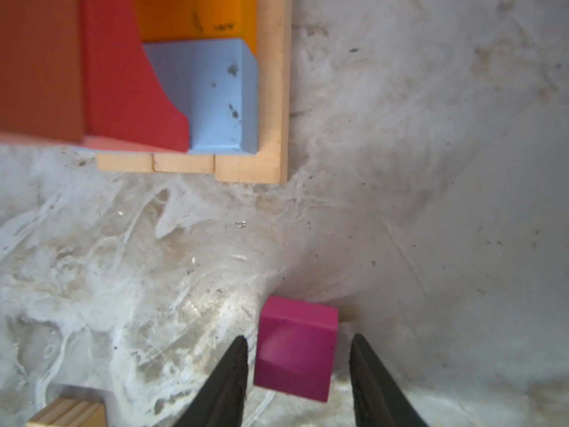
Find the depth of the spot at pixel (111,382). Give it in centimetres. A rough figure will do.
13 centimetres.
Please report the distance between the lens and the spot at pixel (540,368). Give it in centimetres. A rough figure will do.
9 centimetres.
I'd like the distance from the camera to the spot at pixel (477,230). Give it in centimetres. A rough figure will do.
9 centimetres.
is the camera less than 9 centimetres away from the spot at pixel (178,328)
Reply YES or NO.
NO.
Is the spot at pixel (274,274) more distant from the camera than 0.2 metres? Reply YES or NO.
NO.
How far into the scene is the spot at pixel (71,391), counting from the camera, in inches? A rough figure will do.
5 inches.
